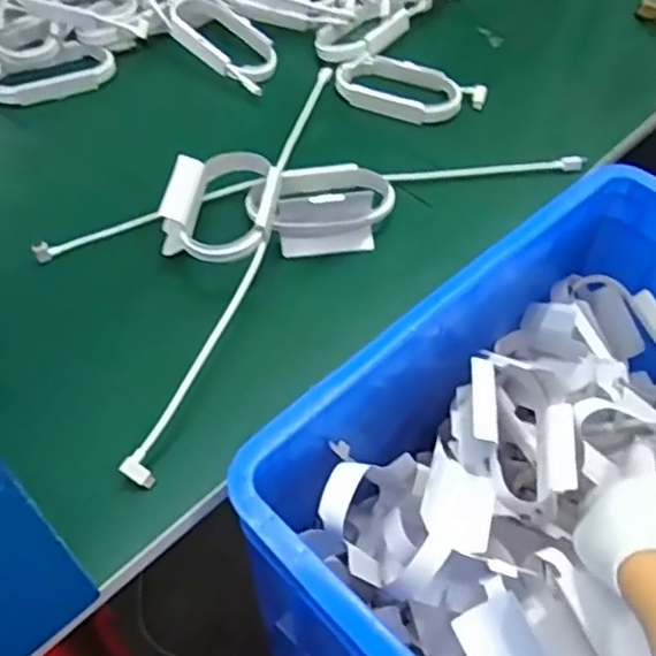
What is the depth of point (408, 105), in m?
0.729
